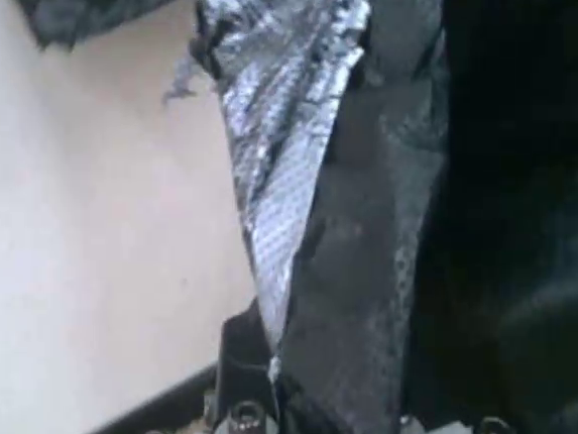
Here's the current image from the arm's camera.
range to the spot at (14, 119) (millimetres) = 413
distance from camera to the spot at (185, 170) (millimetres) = 511
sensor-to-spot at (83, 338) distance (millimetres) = 522
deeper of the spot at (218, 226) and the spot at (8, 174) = spot at (218, 226)
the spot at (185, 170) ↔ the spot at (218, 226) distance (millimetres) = 69
